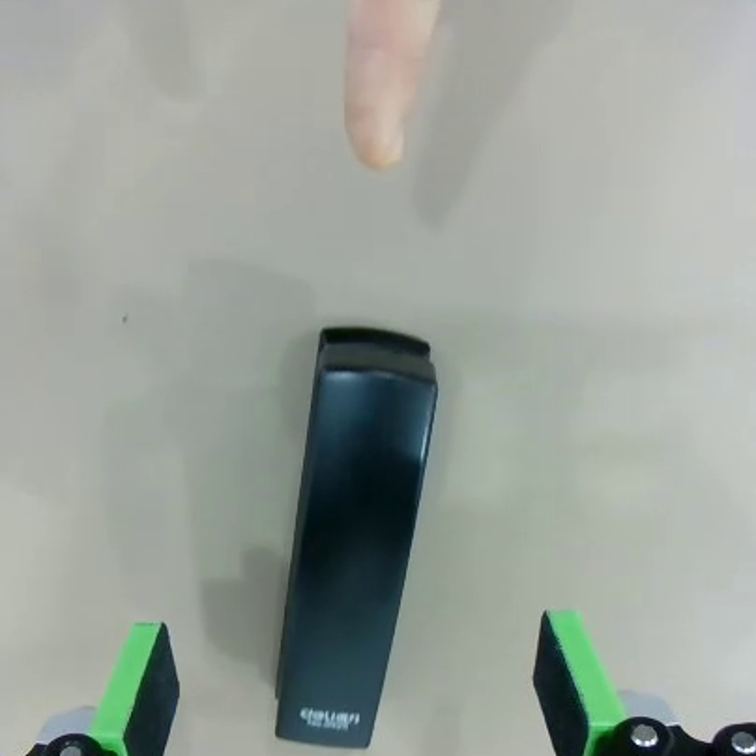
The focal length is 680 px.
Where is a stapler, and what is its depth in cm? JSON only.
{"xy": [362, 530], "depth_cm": 15.9}
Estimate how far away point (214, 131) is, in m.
0.19
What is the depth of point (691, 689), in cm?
21.9
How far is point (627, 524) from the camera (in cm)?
21.0
